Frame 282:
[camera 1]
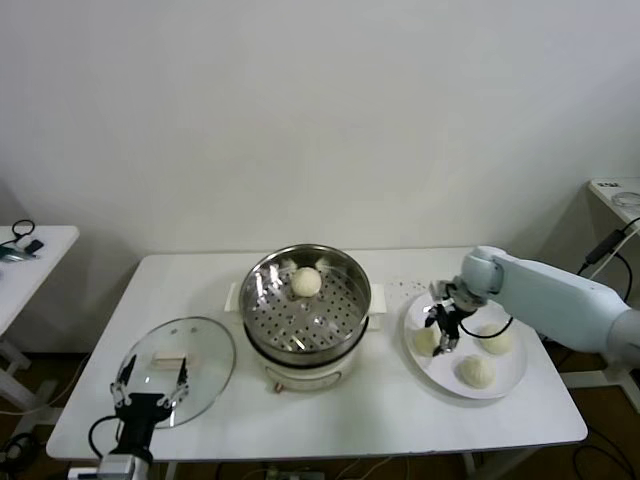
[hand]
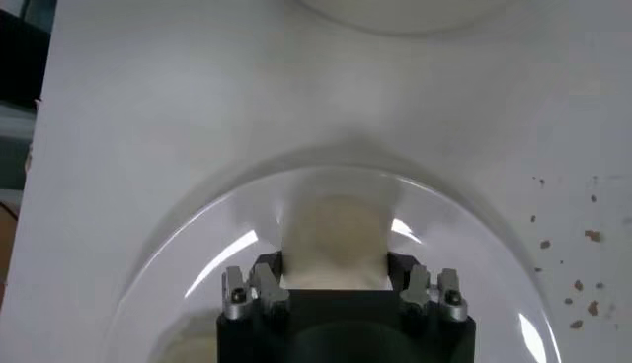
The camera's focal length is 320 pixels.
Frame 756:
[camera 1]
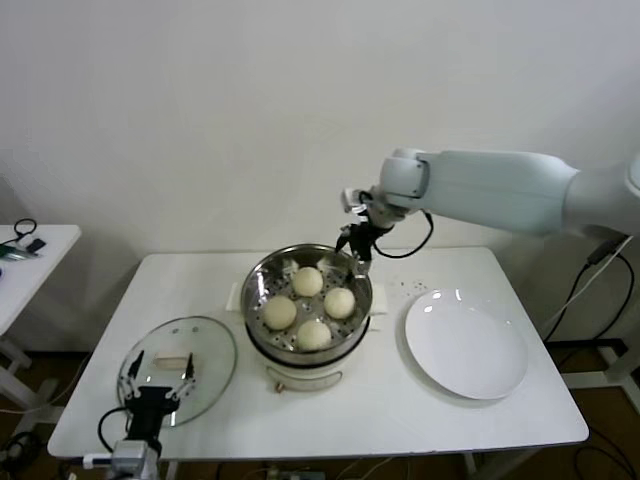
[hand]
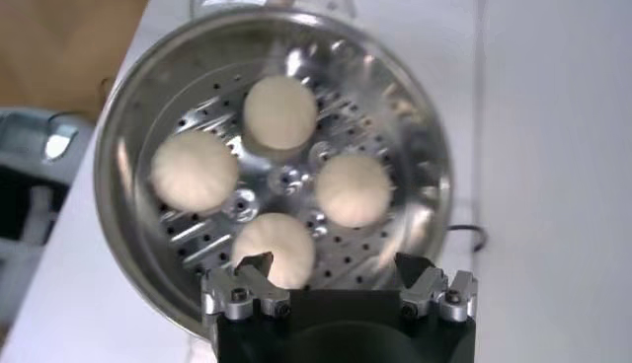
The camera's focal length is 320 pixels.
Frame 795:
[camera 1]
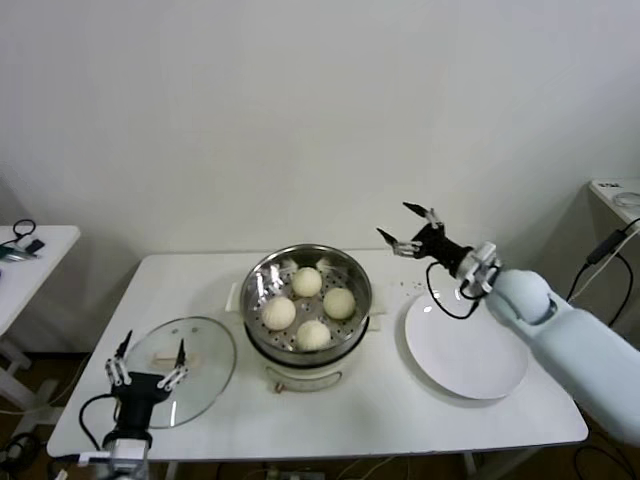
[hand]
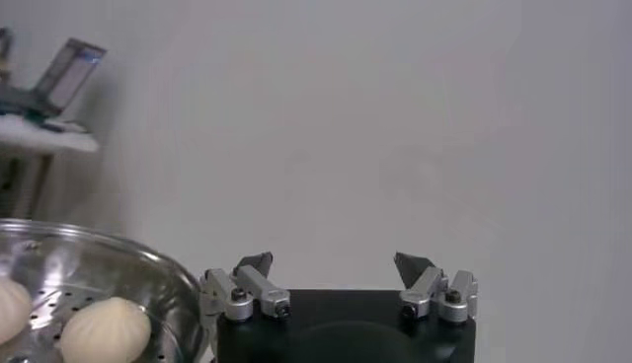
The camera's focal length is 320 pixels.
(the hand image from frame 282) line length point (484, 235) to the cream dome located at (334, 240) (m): 0.107
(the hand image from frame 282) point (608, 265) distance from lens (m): 0.255
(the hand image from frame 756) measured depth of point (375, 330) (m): 0.132
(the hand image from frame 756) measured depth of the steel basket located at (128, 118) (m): 0.276
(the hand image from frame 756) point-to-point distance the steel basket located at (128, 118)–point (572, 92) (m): 0.758
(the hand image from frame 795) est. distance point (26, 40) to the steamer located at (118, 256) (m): 1.599
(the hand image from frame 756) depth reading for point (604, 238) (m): 0.555
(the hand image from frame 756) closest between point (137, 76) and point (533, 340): point (137, 76)
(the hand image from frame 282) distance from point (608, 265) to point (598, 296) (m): 0.026
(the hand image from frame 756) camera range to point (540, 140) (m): 0.587
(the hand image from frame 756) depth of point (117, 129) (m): 0.260
